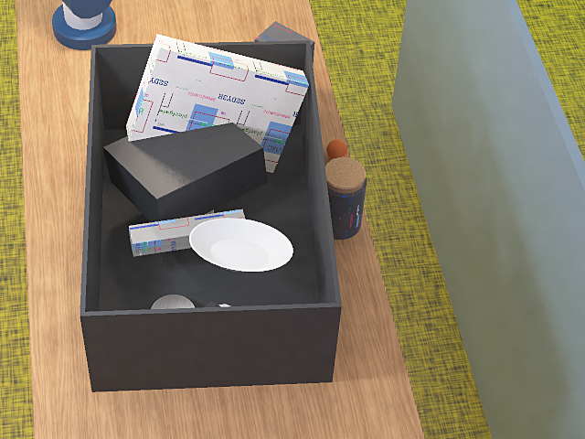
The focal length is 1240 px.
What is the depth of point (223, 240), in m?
2.076
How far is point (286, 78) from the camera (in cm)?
220.5
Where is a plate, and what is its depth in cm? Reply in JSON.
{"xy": [240, 244], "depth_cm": 207.4}
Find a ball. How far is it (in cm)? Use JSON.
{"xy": [336, 148], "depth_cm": 237.1}
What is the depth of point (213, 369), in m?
2.025
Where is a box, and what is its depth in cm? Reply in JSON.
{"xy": [186, 170], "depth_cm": 213.2}
